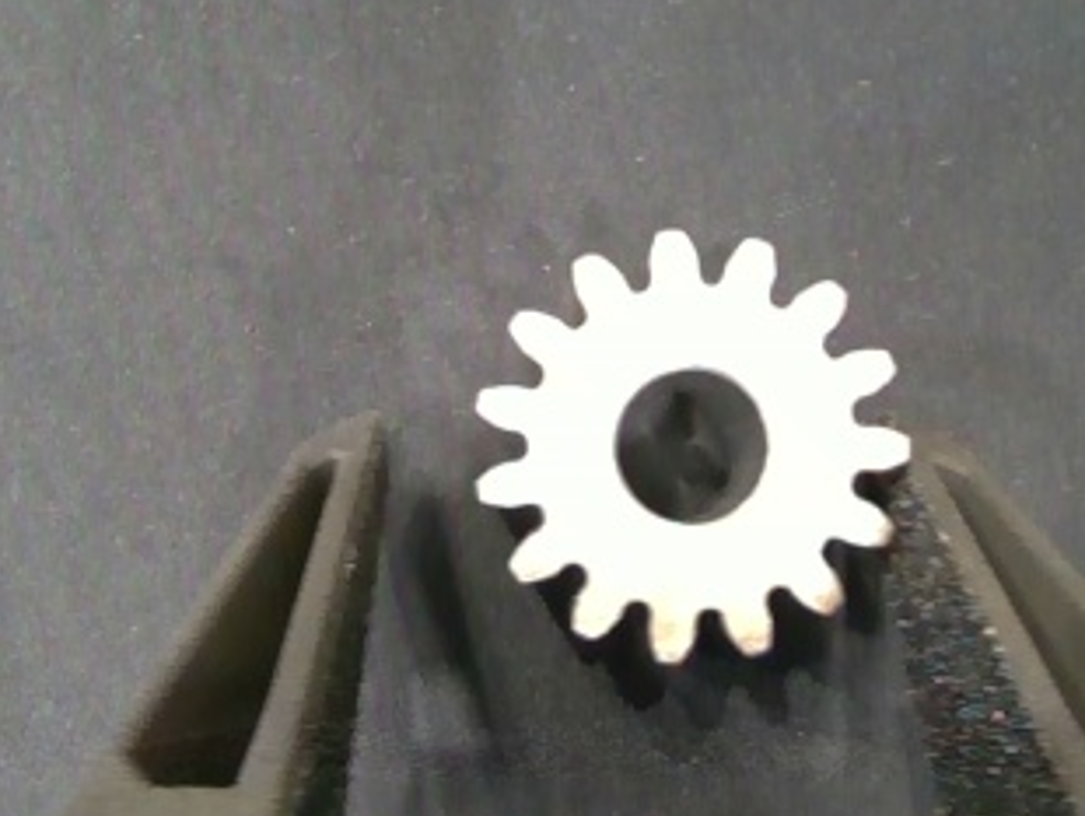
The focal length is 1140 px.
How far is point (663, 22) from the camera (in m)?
0.140
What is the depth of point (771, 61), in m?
0.139
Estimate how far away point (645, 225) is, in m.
0.139
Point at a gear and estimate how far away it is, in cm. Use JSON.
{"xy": [705, 450], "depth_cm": 13.2}
